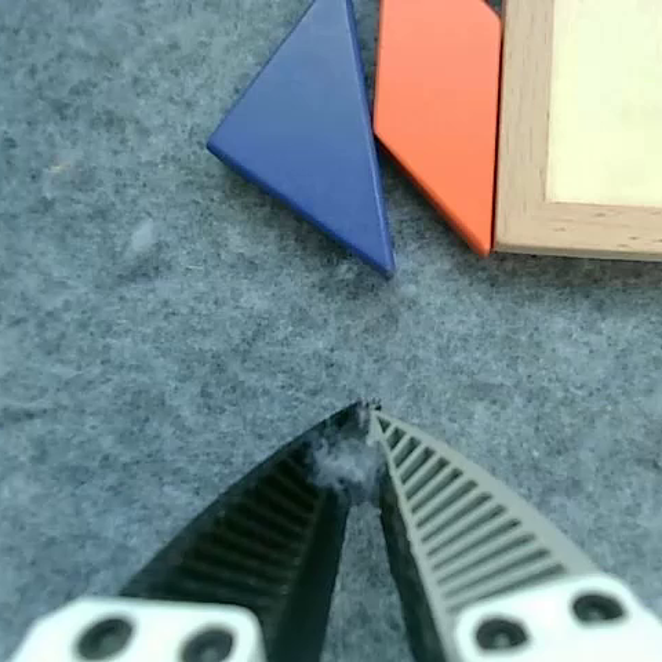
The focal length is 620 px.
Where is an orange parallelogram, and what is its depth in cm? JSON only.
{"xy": [436, 99], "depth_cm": 12.8}
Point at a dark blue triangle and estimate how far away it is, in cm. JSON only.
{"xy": [295, 137], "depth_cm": 12.8}
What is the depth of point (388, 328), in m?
0.133
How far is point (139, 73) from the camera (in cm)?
13.9
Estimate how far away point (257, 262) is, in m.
0.135
